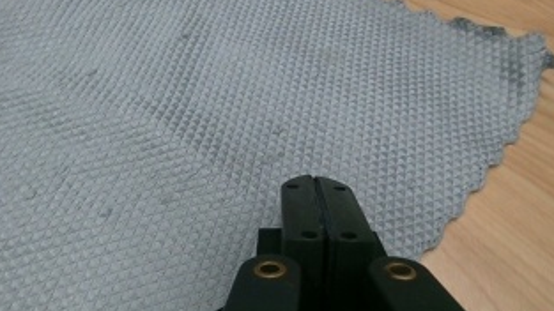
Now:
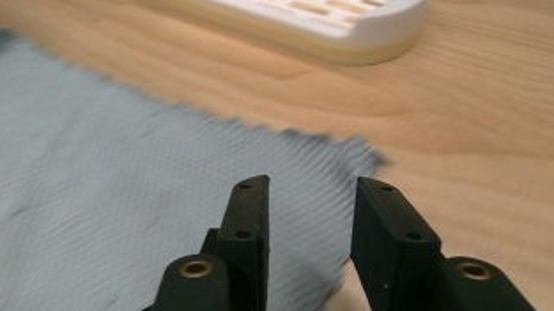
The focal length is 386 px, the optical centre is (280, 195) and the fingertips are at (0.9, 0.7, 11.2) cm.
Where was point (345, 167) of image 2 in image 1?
[516, 63]
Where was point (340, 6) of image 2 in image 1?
out of view
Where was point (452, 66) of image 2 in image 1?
out of view
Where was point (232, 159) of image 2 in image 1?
[399, 36]
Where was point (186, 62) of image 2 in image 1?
out of view
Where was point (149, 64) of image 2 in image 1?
out of view
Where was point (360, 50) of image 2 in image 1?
out of view
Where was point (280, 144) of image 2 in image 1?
[449, 30]
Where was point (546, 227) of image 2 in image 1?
out of view
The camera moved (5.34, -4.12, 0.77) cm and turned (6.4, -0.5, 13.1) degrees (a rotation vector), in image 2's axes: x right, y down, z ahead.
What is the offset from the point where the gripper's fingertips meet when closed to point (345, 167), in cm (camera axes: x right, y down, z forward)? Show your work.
Match in image 1: (516, 63)
Lens distortion: small
Without the rotation = (516, 63) rotated by (-6.4, 0.5, -13.1) degrees = (481, 61)
Parallax in x = 481 - 345 = 136 px
Pixels from centre = 481 - 280 = 201 px
Depth = (focal length * move right - pixels from centre * move ahead) / parallax = (386 * 5.34 - 201 * 0.77) / 136 = (2061.24 - 154.77) / 136 = 1906.47 / 136 = 14.0 cm
Right of the camera = (x - centre x) * depth / focal length = (345 - 280) * 14.0 / 386 = 2.4 cm
Down from the camera = (y - centre y) * depth / focal length = (167 - 195) * 14.0 / 386 = -1.0 cm
Offset = (right, down, depth) - fingertips = (2.4, -1.0, 14.0) - (0.9, 0.7, 11.2) = (1.5, -1.7, 2.8) cm
Between the fingers? no
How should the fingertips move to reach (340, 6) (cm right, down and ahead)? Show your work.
Match in image 1: out of view, so can't triangulate
Depth by eye ≈ 19.4 cm
Right of the camera = (x - centre x) * depth / focal length = (340 - 280) * 19.4 / 386 = 3.0 cm
Down from the camera = (y - centre y) * depth / focal length = (6 - 195) * 19.4 / 386 = -9.5 cm
Offset = (right, down, depth) - fingertips = (3.0, -9.5, 19.4) - (0.9, 0.7, 11.2) = (2.1, -10.2, 8.2) cm
Between the fingers? no
